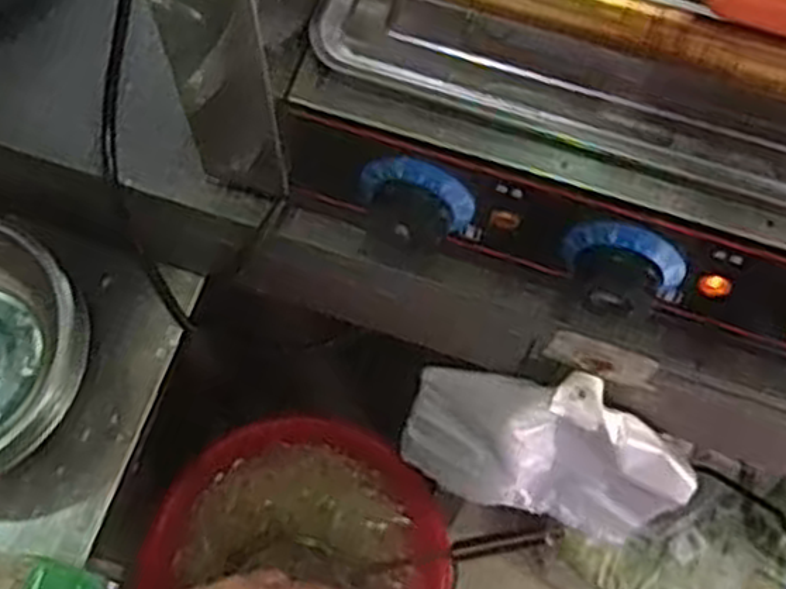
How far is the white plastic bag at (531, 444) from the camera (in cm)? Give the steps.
Endpoints: (412, 403), (697, 487)
Physical size ≈ 20.4 cm
Size in the image = sqrt((697 - 412)^2 + (487 - 403)^2) = 297 px
Focal length ≈ 990 px
Distance from the camera = focal length * physical size / size in the image = 990 * 20.4 / 297 = 68.0 cm
